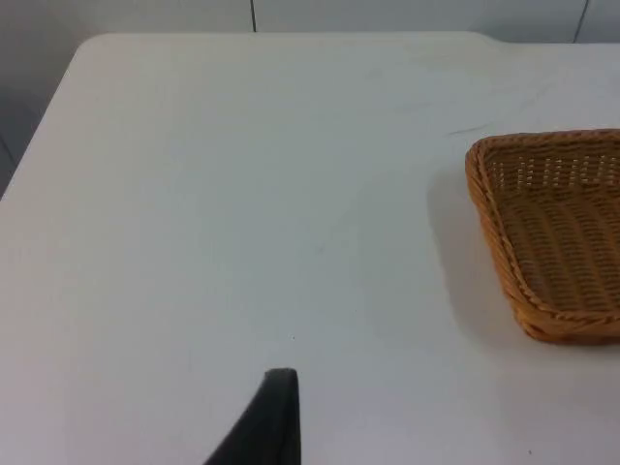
[request] For point [464, 382] and point [295, 32], which is farther from the camera? Answer in JSON.
[reply] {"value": "point [295, 32]"}
